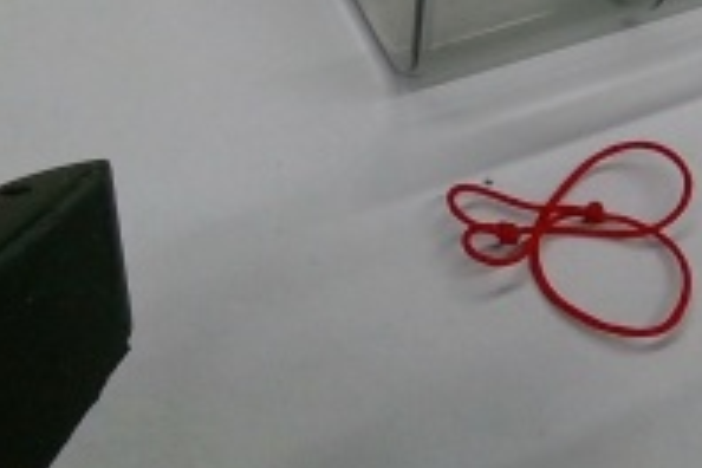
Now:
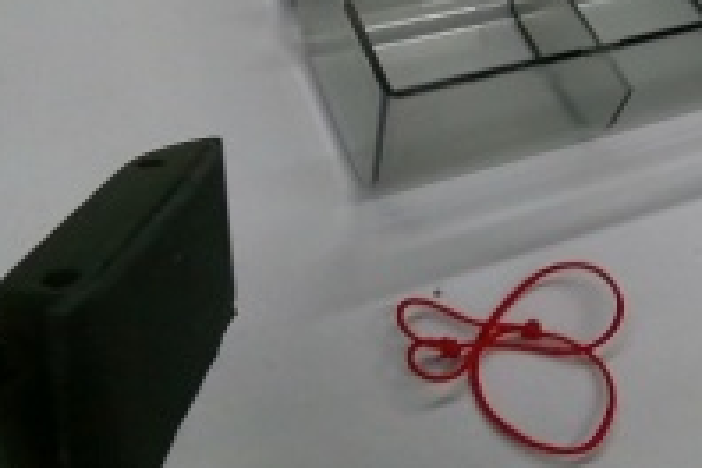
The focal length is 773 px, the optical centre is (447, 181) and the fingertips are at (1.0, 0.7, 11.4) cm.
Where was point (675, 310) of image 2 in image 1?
out of view
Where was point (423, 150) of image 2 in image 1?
[462, 39]
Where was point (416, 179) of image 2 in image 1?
[456, 69]
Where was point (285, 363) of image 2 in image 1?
[329, 258]
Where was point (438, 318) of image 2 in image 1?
[492, 205]
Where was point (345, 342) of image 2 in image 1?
[394, 233]
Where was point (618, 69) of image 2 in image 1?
out of view
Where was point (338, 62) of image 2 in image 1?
out of view
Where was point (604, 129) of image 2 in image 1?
[651, 10]
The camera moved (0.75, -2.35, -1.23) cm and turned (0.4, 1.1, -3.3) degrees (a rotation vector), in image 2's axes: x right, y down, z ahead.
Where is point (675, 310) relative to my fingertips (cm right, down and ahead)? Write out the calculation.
Match in image 1: out of view, so can't triangulate
Depth by eye ≈ 17.9 cm
Right of the camera = (x - centre x) * depth / focal length = (675 - 447) * 17.9 / 773 = 5.3 cm
Down from the camera = (y - centre y) * depth / focal length = (310 - 181) * 17.9 / 773 = 3.0 cm
Offset = (right, down, depth) - fingertips = (5.3, 3.0, 17.9) - (1.0, 0.7, 11.4) = (4.3, 2.3, 6.5) cm
Would closing now pinch that exact spot? no
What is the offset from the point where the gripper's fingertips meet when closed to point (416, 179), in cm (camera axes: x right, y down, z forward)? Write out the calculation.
Match in image 1: (456, 69)
Lens distortion: small
Corrected for the turn = (456, 69) rotated by (-0.4, -1.1, 3.3) degrees = (447, 75)
Disparity in y = 75 - 179 = -104 px
Pixels from centre = 75 - 181 = -106 px
Depth = (focal length * move down - pixels from centre * move ahead) / disparity = (773 * (-2.35) - (-106) * (-1.23)) / (-104) = (-1816.55 - 130.38) / (-104) = -1946.93 / (-104) = 18.7 cm
Right of the camera = (x - centre x) * depth / focal length = (416 - 447) * 18.7 / 773 = -0.7 cm
Down from the camera = (y - centre y) * depth / focal length = (179 - 181) * 18.7 / 773 = 0.0 cm
Offset = (right, down, depth) - fingertips = (-0.7, 0.0, 18.7) - (1.0, 0.7, 11.4) = (-1.7, -0.7, 7.3) cm
Would closing now pinch that exact spot? no
